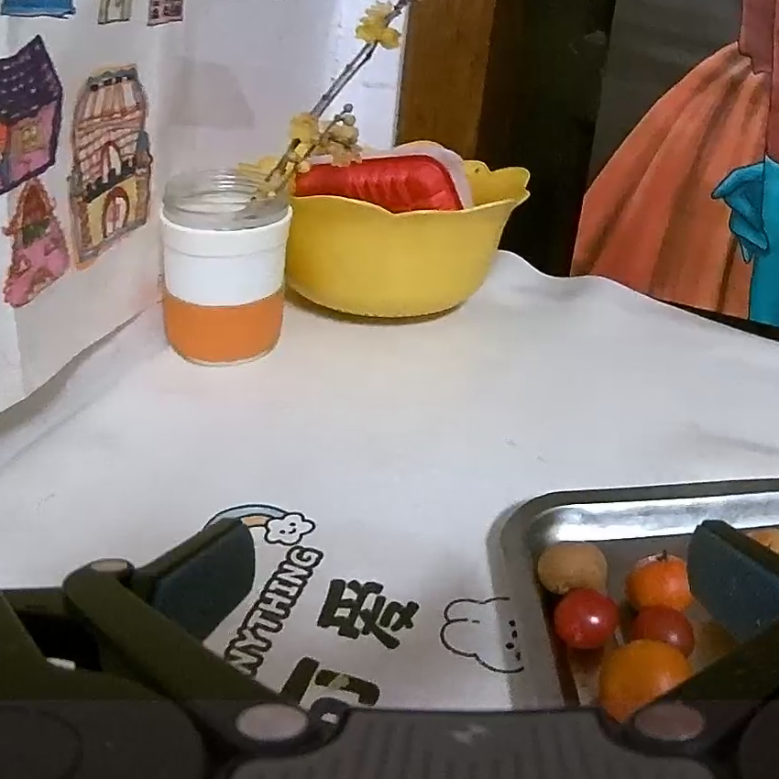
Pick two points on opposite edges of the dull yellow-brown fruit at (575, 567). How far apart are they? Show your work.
True span ≈ 2.9 cm
Edge pixels: (536, 569), (607, 566)
Span in pixels = √((607 − 536)² + (569 − 566)²) = 71 px
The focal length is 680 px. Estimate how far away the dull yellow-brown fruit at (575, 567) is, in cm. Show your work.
Distance = focal length × true span / span in pixels = 680 × 2.9 / 71 = 27.8 cm
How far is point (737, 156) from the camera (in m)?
0.752
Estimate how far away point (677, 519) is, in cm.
31.1
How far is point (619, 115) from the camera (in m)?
0.757
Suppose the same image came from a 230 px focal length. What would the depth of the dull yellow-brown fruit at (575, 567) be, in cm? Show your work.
Distance = focal length × true span / span in pixels = 230 × 2.9 / 71 = 9.4 cm
